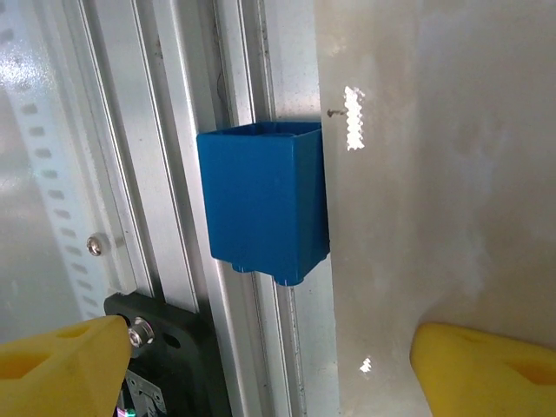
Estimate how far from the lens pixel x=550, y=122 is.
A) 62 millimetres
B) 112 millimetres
A
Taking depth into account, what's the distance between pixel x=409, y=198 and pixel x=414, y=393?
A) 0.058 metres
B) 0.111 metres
A
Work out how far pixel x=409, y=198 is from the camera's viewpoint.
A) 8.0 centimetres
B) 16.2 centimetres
A
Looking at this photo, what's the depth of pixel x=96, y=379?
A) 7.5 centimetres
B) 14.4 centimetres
A
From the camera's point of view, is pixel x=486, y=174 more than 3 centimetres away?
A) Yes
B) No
A
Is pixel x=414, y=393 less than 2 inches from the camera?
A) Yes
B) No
B
